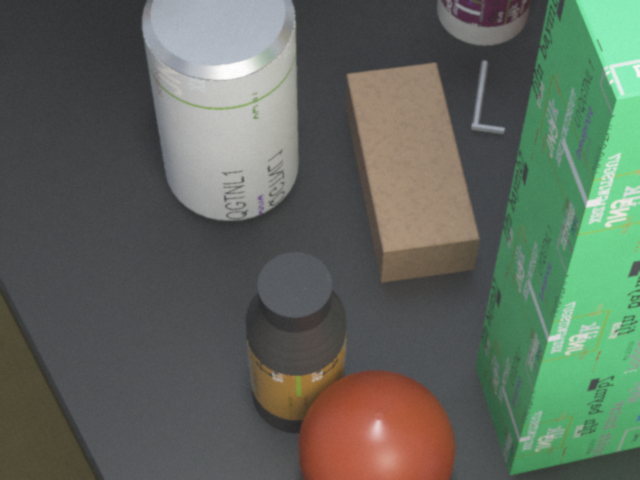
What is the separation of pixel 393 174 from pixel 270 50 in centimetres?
10.6

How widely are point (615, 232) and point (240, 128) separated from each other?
0.22 metres

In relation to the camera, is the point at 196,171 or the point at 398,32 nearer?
the point at 196,171

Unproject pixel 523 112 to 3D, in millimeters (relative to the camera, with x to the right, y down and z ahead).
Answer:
(104, -65, 770)

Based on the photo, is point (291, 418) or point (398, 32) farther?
point (398, 32)

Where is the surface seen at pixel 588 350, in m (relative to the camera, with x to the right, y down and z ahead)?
(0.102, 0.042, 0.572)

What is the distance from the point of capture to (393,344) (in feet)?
2.30

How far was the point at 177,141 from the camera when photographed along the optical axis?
2.254 feet

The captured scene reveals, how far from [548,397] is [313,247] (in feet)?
0.56

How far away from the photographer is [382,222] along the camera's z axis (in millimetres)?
701

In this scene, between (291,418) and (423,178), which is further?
(423,178)

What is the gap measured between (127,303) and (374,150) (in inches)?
5.45

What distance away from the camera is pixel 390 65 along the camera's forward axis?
0.79 meters

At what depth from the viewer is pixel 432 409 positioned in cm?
62.3

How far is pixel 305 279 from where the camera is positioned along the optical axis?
605 millimetres

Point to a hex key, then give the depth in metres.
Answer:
(479, 104), 0.769 metres

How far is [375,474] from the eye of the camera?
0.61 m

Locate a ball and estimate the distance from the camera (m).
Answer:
[376,431], 0.608 m

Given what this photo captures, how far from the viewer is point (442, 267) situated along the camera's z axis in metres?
0.71
